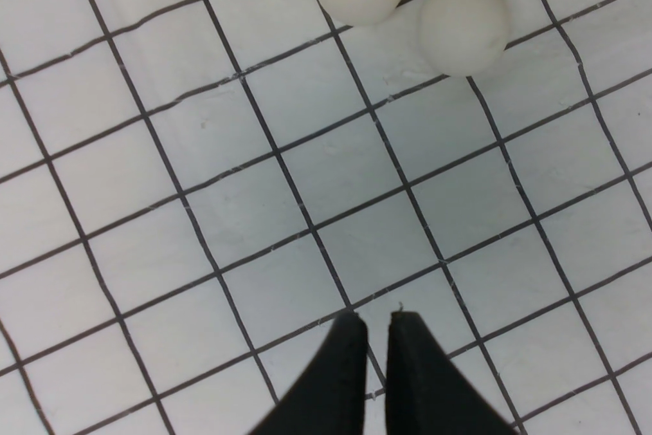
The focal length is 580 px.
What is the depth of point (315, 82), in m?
0.27
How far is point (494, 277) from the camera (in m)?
0.26
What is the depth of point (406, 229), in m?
0.26
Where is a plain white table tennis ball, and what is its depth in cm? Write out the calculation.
Position in the image: (464, 30)
Edges: (419, 26), (510, 26)
Size in the image = 510 − 419 = 91 px
Real size ≈ 3.8 cm
Depth = focal length × real size ÷ size in the image = 580 × 3.8 ÷ 91 = 24.2 cm
